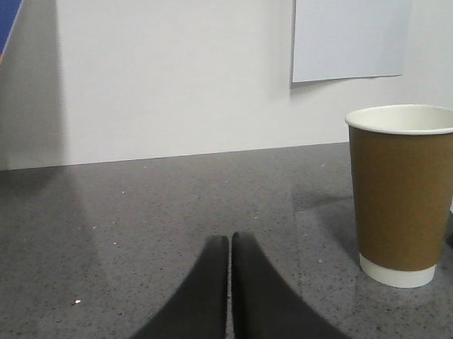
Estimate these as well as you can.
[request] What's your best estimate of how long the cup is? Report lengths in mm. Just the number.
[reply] 152
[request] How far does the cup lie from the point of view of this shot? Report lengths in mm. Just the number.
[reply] 283
